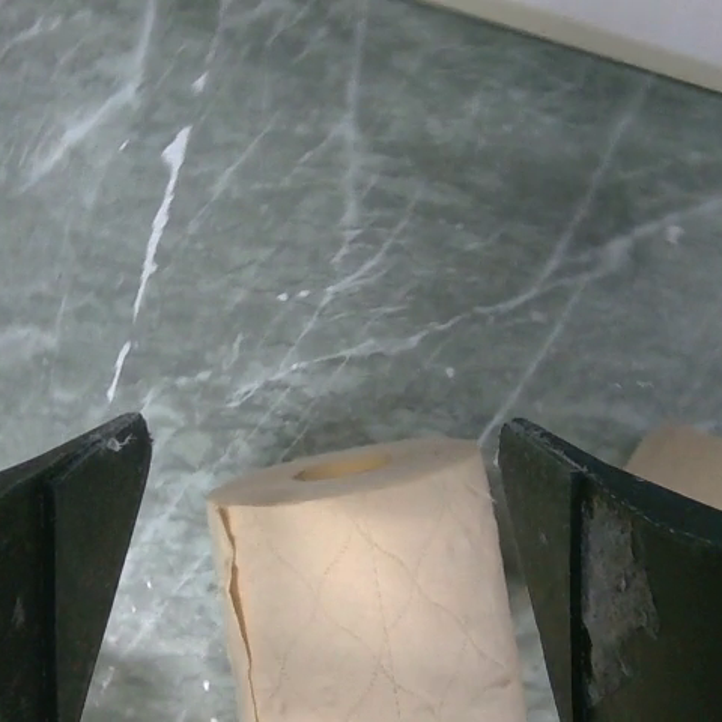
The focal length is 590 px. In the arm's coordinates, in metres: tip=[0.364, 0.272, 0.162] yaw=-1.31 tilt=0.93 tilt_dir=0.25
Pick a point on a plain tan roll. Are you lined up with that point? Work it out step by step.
Plain tan roll: pixel (360, 563)
Where the gripper would land if lowered vertically: (334, 403)
Gap right in the image ≈ 0.009 m
Gap up in the image ≈ -0.050 m
Image right, in the arm's axes = (cos(yaw), sin(yaw)) = (cos(-1.31), sin(-1.31)) = (0.258, -0.966)
Image up, in the arm's axes = (-sin(yaw), cos(yaw)) = (0.966, 0.258)
Move = gap right × image right + gap up × image up = 0.009 × (0.258, -0.966) + (-0.050) × (0.966, 0.258) = (-0.046, -0.022) m
Goal = tip + move = (0.364, 0.272) + (-0.046, -0.022) = (0.318, 0.250) m
Length of the move = √((-0.046)² + (-0.022)²) = 0.051 m
Lined up (within 0.02 m)? 0.051 ≥ 0.02, so no
